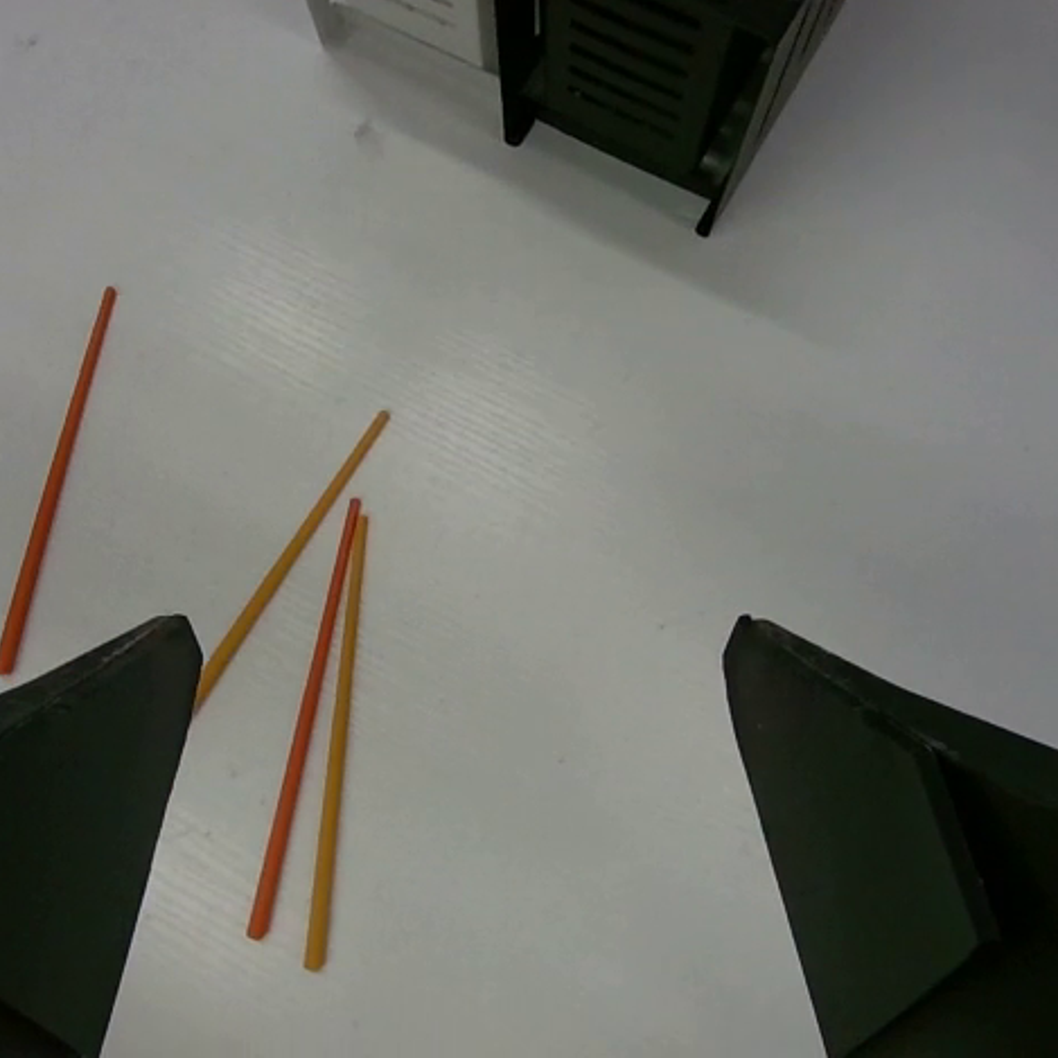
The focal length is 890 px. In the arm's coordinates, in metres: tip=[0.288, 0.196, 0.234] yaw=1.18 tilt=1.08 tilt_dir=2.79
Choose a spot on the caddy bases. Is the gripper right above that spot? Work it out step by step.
Caddy bases: at (666, 55)
Spot straight below the gripper: (511, 681)
Offset right in the image ≈ 0.065 m
Offset up in the image ≈ 0.221 m
Image right, in the arm's axes = (cos(yaw), sin(yaw)) = (cos(1.18), sin(1.18)) = (0.381, 0.925)
Image up, in the arm's axes = (-sin(yaw), cos(yaw)) = (-0.925, 0.381)
Move = offset right · image right + offset up · image up = 0.065 · (0.381, 0.925) + 0.221 · (-0.925, 0.381) = (-0.180, 0.144) m
New position = tip + move = (0.288, 0.196) + (-0.180, 0.144) = (0.108, 0.340) m
Length of the move = √((-0.180)² + 0.144²) = 0.231 m
Lined up (within 0.02 m)? 0.231 ≥ 0.02, so no
